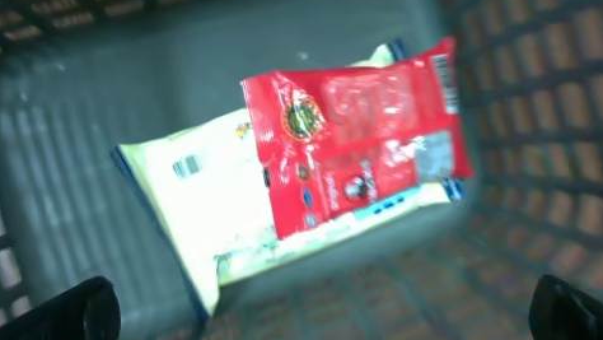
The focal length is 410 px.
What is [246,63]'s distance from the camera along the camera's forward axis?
12.77 inches

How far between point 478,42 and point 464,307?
182 millimetres

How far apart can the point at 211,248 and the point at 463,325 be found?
0.562ft

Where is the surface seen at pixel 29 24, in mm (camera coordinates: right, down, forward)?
(-180, -96, 278)

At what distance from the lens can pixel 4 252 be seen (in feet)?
0.962

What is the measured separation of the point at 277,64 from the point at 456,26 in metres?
0.140

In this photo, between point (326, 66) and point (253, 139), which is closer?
point (253, 139)

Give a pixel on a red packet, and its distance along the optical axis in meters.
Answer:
(355,131), 0.284 meters

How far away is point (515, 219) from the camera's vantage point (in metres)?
0.280

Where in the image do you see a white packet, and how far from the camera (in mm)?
(204,198), 290 mm

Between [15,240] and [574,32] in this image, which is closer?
[574,32]

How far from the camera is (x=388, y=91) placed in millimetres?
283

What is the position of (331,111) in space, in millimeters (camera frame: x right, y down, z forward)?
(21, -40, 282)

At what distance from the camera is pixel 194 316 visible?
32.0 centimetres

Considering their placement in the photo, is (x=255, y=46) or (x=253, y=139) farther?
(x=255, y=46)

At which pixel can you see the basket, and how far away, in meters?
(579,113), 0.221 meters

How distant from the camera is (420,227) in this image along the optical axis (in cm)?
32.6

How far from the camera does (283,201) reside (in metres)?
0.287

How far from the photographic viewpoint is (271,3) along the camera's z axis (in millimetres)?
322

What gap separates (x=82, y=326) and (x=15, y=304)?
259 mm
